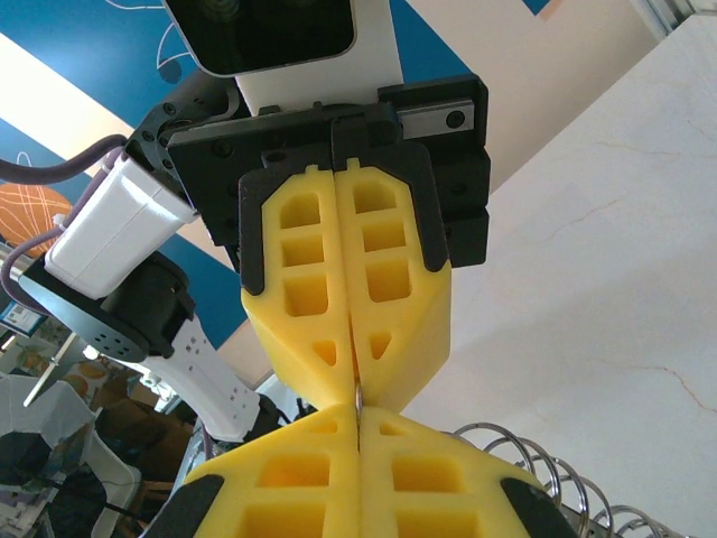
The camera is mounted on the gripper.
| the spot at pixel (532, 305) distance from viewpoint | 48.5 centimetres |
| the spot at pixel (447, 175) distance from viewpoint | 14.8 centimetres |
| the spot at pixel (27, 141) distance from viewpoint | 71.9 centimetres |
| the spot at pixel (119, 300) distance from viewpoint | 39.0 centimetres |
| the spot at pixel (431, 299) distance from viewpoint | 10.0 centimetres |
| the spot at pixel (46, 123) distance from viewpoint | 70.4 centimetres |
